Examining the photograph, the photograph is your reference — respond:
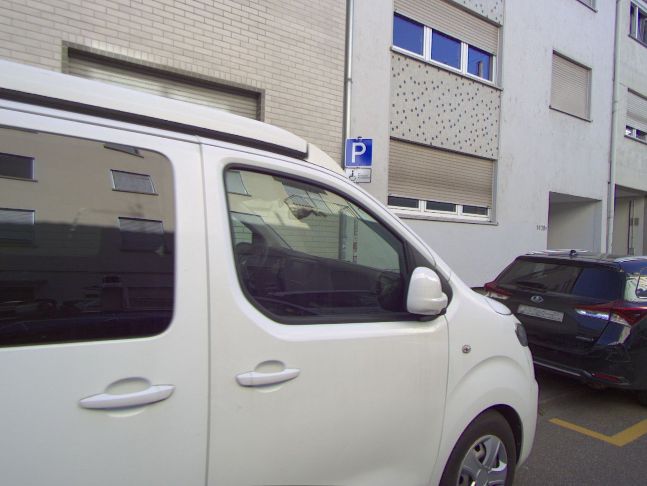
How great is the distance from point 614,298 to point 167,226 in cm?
421

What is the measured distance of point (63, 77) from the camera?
98 centimetres

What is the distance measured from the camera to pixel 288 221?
1.51m

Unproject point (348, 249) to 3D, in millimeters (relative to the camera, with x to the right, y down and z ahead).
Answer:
(104, 25, 1673)

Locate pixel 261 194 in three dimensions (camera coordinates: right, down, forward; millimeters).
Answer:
(-234, -177, 1499)

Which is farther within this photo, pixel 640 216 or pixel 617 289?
pixel 640 216

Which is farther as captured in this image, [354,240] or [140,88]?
[354,240]

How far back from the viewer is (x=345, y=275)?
66.4 inches

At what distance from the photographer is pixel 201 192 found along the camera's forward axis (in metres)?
1.13

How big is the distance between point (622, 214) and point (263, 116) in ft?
55.0

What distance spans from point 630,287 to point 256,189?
13.2 feet

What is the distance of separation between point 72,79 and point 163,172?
365 mm

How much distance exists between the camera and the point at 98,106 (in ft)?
3.28

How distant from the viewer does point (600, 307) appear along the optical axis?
3884mm

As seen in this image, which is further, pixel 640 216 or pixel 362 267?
pixel 640 216

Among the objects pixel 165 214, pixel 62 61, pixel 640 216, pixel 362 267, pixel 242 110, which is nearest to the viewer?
pixel 62 61

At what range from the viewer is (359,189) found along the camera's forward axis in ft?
5.71

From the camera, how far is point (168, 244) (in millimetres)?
1242

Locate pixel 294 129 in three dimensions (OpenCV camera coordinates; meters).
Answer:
(-0.12, -0.43, 1.56)

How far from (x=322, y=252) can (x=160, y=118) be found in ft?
2.45

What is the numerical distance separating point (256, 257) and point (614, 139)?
46.1ft

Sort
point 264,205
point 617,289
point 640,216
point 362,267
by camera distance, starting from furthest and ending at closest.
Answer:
point 640,216 → point 617,289 → point 362,267 → point 264,205

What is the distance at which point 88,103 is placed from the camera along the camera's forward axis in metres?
1.03
